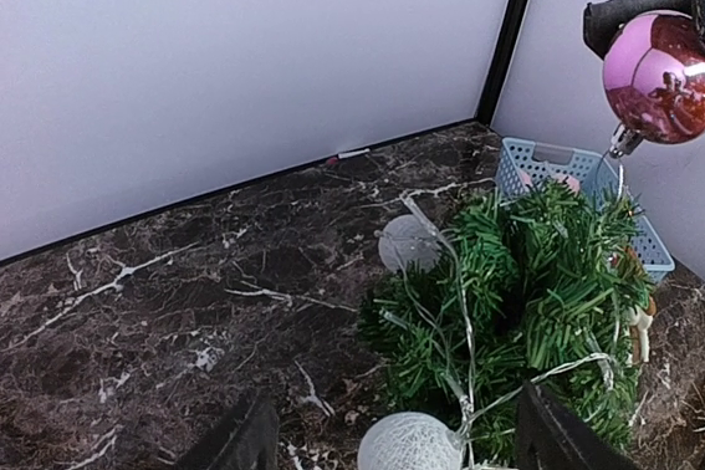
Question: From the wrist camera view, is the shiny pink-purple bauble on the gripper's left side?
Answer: no

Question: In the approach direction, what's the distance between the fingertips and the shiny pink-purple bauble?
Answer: 5.0 cm

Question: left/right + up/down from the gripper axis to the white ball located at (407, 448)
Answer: right: 0.6 cm, down: 8.9 cm

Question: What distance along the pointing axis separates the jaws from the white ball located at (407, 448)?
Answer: 4.2 cm

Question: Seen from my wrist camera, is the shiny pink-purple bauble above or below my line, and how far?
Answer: up: 6.9 cm

